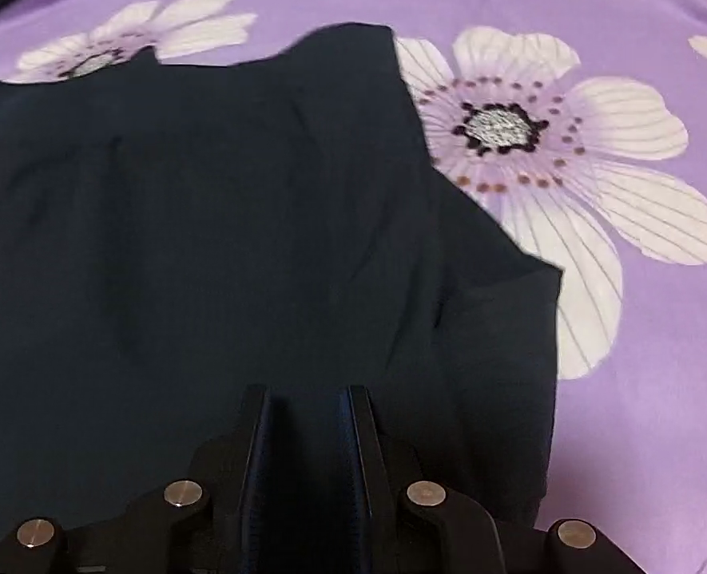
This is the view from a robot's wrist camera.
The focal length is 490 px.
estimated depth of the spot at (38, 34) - 37.7 cm
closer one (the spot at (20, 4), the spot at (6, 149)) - The spot at (6, 149)
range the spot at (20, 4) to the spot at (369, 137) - 52.0 cm
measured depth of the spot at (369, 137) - 20.7 cm
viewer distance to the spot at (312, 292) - 16.2 cm
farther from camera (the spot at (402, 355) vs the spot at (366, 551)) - The spot at (402, 355)
